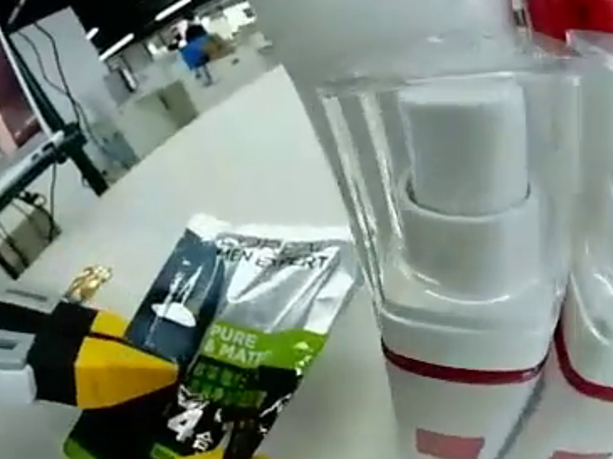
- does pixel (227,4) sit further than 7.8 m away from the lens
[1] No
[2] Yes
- 1
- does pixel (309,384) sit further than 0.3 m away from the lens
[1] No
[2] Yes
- 1
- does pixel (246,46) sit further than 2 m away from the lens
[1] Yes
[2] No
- 1
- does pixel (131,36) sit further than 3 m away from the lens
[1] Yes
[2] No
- 1
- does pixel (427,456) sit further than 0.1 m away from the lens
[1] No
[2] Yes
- 1
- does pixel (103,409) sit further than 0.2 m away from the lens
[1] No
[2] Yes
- 1
